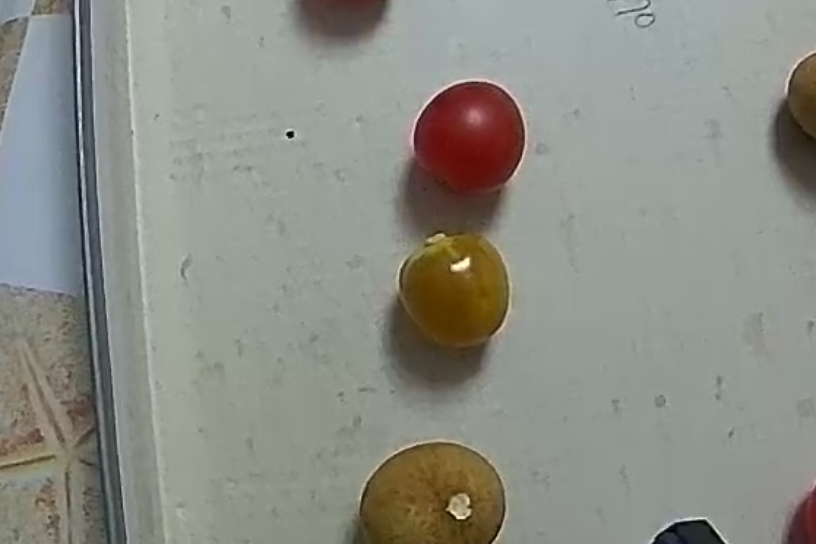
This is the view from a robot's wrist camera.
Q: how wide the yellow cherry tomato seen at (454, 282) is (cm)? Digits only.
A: 2.2
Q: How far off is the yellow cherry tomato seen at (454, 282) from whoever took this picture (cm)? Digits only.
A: 17.1
